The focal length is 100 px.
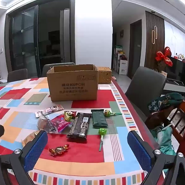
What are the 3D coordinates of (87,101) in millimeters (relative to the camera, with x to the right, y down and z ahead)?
(-24, 44, 465)

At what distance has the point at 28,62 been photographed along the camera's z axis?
5.199ft

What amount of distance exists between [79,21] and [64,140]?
1627 mm

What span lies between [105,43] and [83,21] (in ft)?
1.690

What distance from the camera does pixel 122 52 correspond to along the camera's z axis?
3.715 metres

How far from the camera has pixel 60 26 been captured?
4.754 ft

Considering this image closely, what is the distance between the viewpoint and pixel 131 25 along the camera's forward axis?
274.5cm

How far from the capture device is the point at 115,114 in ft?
1.235

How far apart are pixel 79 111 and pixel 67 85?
12.9 cm

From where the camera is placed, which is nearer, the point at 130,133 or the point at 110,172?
the point at 130,133

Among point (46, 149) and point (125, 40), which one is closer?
point (46, 149)

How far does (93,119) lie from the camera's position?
1.120 feet

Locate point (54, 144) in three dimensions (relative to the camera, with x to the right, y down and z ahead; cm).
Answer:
(-11.2, 15.2, 24.1)

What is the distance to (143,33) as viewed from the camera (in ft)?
6.778

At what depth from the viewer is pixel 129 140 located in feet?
0.324

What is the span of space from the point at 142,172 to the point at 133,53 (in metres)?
3.790
